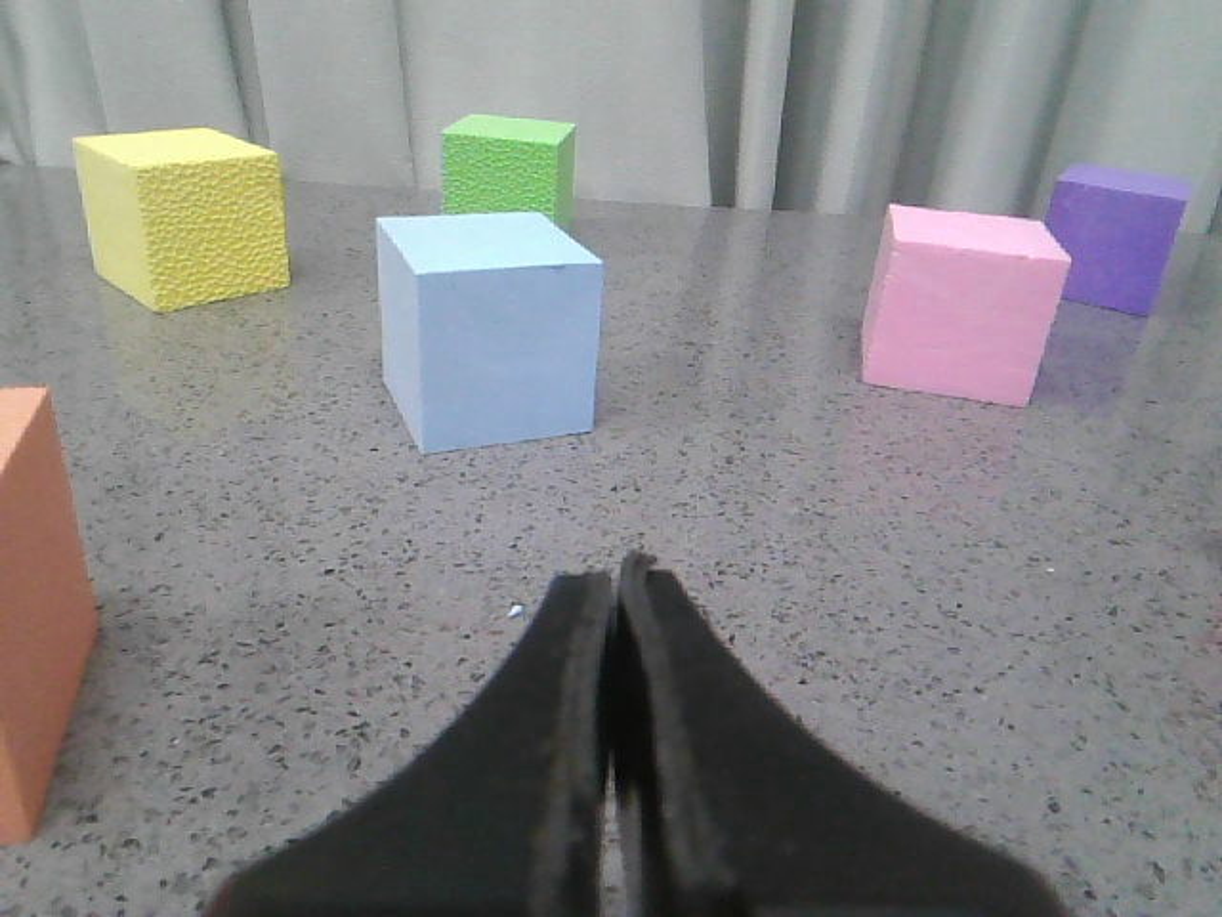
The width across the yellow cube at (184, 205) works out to 3 in.
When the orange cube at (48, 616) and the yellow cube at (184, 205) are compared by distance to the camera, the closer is the orange cube.
